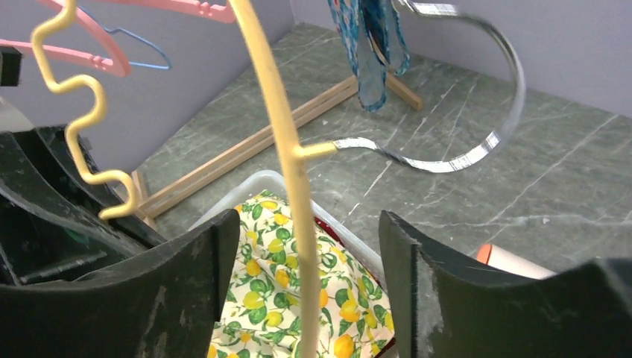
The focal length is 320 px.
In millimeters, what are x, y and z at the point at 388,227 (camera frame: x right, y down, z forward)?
(26, 19, 125)

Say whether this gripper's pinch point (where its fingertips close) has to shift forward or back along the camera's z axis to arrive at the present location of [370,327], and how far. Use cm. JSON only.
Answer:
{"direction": "forward", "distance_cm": 18.2}

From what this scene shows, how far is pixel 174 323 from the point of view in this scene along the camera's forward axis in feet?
0.274

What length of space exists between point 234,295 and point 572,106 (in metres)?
0.653

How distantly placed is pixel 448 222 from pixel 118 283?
52.2 cm

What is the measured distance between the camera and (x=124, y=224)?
6.76 inches

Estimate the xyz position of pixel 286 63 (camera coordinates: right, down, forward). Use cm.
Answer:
(-9.3, -29.9, 85.1)

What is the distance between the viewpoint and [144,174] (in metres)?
0.755

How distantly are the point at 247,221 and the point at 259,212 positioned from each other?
2.3cm

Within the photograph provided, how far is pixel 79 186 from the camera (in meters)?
0.179

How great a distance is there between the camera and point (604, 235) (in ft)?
1.505

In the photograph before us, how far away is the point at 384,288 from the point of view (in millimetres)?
414

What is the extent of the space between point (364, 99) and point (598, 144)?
39.7cm

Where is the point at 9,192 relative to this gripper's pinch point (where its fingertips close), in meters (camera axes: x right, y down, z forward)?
(-0.146, -0.012, 0.007)

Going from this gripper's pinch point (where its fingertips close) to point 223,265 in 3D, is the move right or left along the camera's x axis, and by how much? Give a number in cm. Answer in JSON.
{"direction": "left", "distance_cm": 3.2}

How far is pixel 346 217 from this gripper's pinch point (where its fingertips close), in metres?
0.428

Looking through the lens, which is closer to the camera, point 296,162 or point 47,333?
point 47,333

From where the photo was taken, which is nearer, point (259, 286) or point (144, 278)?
point (144, 278)

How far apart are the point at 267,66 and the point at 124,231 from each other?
0.394 feet

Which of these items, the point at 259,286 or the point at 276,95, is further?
the point at 259,286

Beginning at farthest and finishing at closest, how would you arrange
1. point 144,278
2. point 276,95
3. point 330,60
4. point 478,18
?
1. point 330,60
2. point 478,18
3. point 276,95
4. point 144,278

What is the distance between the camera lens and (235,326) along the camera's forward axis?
378mm

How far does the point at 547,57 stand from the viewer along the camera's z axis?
569 millimetres

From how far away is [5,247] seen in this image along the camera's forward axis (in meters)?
0.163

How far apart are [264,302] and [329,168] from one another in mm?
308

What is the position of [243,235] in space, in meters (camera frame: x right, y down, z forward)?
(-0.107, 0.079, 0.441)

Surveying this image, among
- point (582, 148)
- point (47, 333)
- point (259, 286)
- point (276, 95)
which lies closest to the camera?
point (47, 333)
